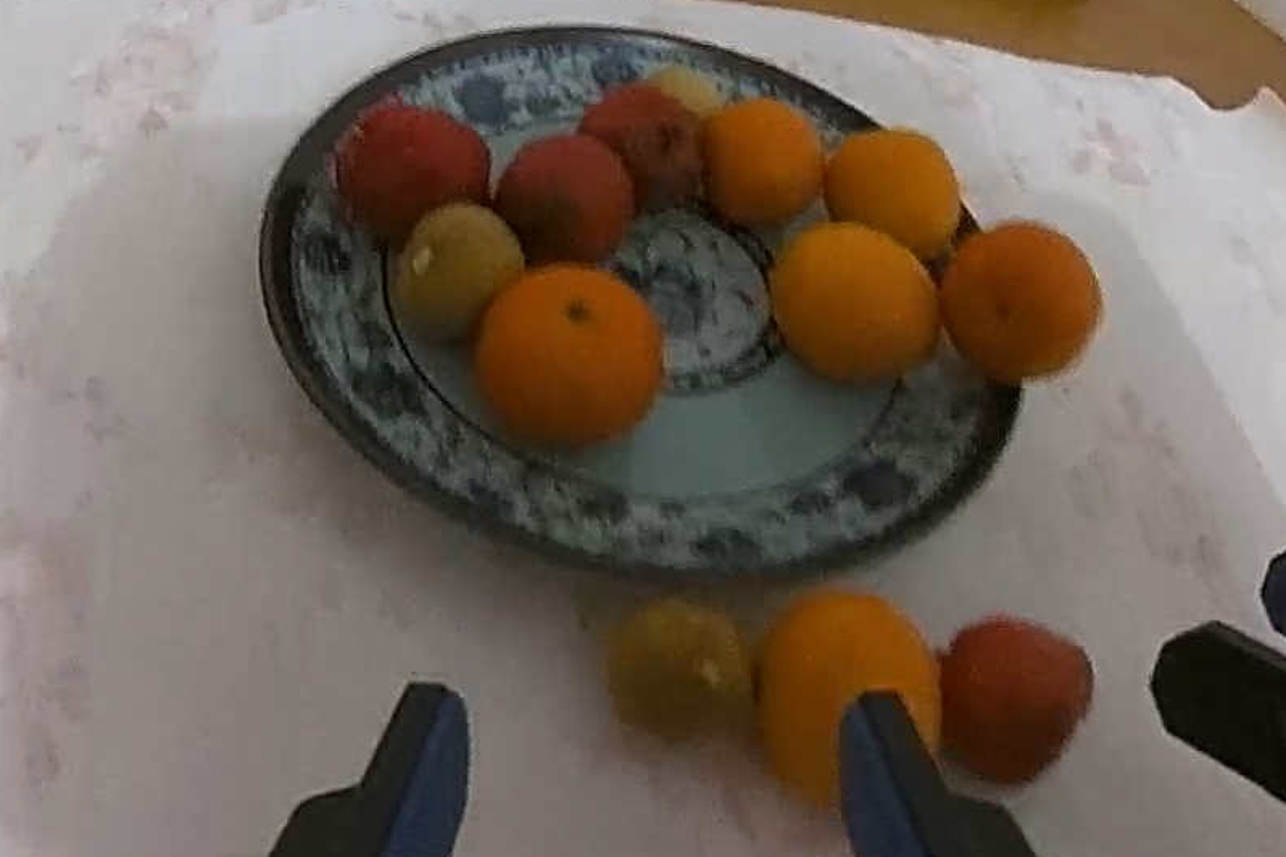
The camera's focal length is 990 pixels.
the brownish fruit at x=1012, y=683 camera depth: 16.1 centimetres
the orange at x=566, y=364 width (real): 3.5 centimetres
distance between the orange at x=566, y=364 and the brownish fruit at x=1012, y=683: 9.7 centimetres
